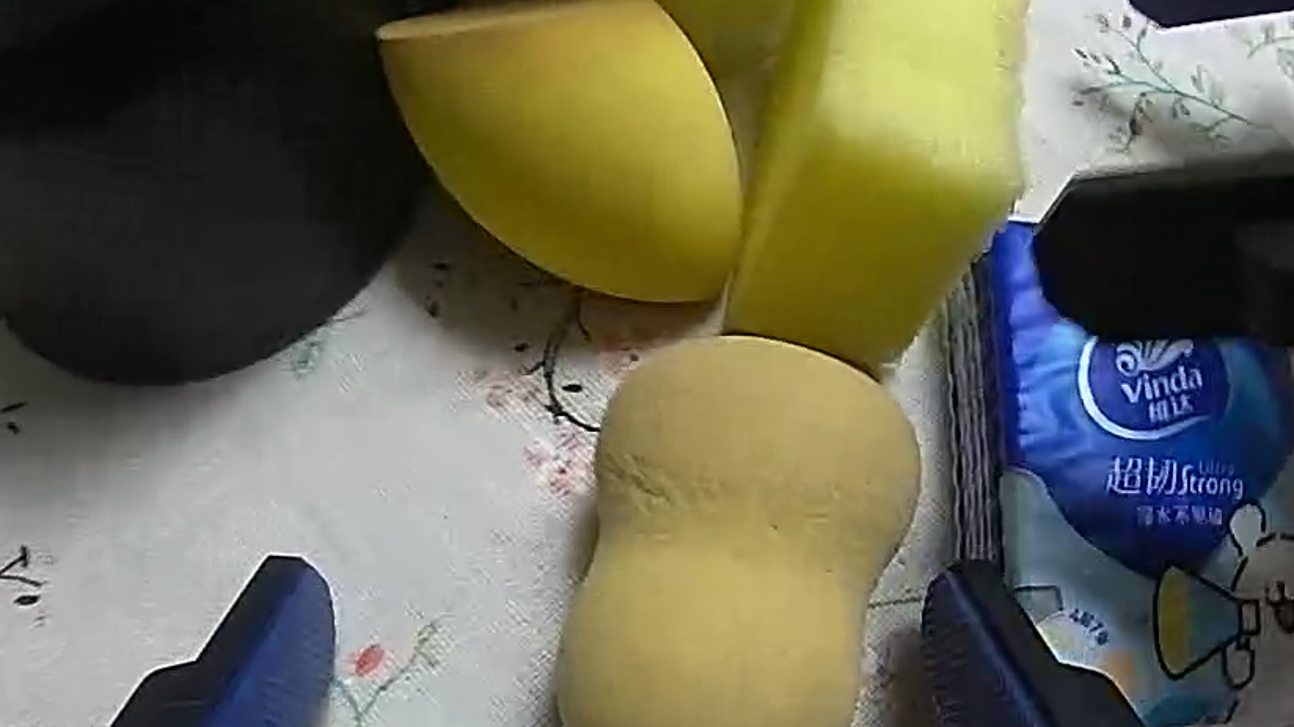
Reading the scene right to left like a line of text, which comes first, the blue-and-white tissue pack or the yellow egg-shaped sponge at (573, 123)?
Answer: the blue-and-white tissue pack
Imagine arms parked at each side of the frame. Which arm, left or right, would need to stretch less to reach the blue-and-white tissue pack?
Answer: right
